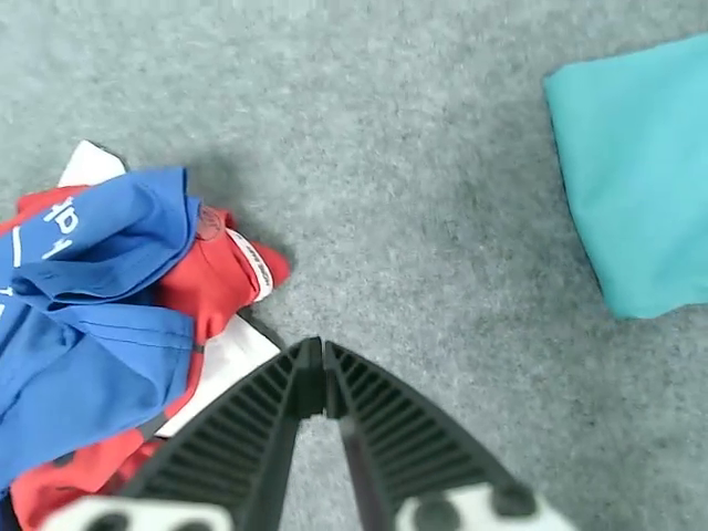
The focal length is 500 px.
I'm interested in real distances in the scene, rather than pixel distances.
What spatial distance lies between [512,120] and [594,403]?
172 mm

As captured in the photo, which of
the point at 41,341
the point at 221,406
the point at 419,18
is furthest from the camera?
the point at 419,18

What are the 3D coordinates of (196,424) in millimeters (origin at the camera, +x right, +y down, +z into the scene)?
(-30, 30, 96)

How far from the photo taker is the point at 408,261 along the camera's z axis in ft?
1.000

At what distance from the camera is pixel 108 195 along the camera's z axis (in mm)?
273

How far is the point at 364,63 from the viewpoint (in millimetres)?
327

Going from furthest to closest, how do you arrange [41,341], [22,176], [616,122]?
[22,176] > [616,122] > [41,341]

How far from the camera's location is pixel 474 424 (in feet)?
0.938

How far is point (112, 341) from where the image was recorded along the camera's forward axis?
0.246 m

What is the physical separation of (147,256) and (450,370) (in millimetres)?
181

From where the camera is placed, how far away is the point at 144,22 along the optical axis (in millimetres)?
359

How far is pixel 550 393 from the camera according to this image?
11.11 inches

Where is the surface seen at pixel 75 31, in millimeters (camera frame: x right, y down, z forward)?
(-204, -173, 368)

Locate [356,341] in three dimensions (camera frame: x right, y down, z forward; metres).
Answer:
(0.003, 0.045, 0.303)

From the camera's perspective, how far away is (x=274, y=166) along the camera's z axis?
0.327 m

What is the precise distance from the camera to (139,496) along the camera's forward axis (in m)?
0.077

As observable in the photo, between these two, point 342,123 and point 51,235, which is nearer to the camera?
point 51,235

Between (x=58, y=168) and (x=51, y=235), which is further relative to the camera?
(x=58, y=168)

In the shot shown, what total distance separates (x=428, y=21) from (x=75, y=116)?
0.835 feet

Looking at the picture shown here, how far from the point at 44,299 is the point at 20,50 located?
0.237 m

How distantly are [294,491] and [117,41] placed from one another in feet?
1.086

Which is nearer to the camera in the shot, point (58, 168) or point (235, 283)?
point (235, 283)

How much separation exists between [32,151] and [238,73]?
0.161m
